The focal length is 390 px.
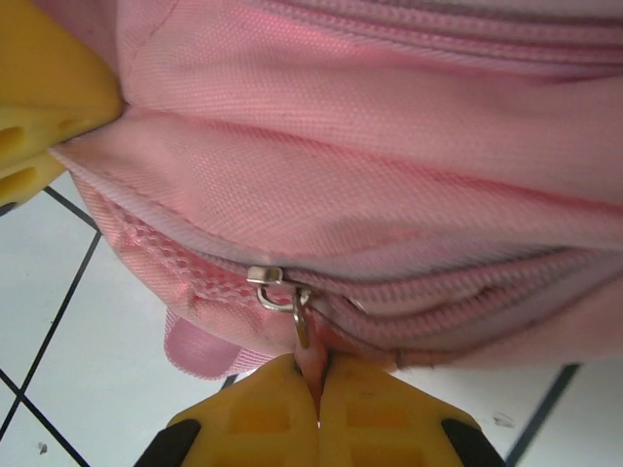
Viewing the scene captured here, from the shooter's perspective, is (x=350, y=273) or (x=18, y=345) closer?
(x=350, y=273)

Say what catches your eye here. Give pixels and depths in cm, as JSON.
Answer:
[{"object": "metal slider", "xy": [265, 277], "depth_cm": 8.8}]

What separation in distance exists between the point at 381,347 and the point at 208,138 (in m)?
0.07

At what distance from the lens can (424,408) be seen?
6.5 centimetres

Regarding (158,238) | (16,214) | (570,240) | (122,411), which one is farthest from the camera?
(16,214)

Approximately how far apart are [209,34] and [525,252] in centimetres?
8.7

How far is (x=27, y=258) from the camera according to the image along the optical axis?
20.9 centimetres

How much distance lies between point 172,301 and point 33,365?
15.3 cm

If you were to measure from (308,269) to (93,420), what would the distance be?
163 mm

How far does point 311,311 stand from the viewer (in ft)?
0.31

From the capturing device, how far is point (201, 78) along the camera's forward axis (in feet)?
0.29

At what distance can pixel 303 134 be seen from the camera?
83 mm

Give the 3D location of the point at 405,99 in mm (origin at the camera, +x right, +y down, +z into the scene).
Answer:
(19, -28, 77)

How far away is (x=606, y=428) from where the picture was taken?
0.12 metres

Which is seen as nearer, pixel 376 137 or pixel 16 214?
pixel 376 137

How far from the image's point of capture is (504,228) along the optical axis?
0.248 ft

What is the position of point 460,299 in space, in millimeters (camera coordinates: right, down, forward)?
(35, 15, 90)

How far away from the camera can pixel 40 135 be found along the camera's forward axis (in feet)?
0.26
